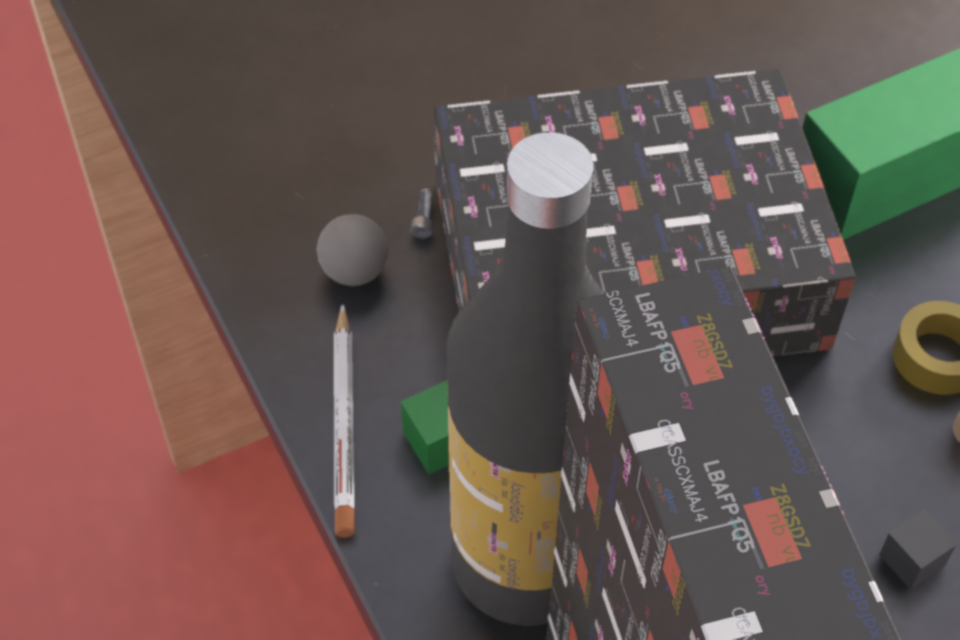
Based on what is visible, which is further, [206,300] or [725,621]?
[206,300]

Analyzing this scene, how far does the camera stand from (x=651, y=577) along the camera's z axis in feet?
1.72

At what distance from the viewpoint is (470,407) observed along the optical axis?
639 mm

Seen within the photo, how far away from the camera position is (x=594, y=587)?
62.3 centimetres

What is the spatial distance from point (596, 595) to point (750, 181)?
314 mm

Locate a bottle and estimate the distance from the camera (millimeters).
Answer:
(518,385), 619 millimeters

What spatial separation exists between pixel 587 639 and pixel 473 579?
0.11 metres

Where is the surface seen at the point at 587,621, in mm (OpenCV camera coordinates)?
(44, 124, 654)

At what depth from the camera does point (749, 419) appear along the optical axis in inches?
20.22

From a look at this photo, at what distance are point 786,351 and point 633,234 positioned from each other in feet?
0.37

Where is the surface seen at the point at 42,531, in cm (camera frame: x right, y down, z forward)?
(-42.5, 20.6, 154.3)

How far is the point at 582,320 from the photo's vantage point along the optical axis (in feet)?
1.78

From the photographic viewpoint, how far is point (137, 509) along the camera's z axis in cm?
155.8

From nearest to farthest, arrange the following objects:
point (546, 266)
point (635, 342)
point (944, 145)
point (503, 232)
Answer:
point (635, 342) → point (546, 266) → point (503, 232) → point (944, 145)

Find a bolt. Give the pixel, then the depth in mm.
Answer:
(423, 216), 916 mm

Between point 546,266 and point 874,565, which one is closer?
point 546,266

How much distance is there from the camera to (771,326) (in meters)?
0.85

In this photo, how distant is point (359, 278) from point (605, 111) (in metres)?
0.17

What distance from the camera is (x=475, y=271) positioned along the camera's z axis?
32.36 inches
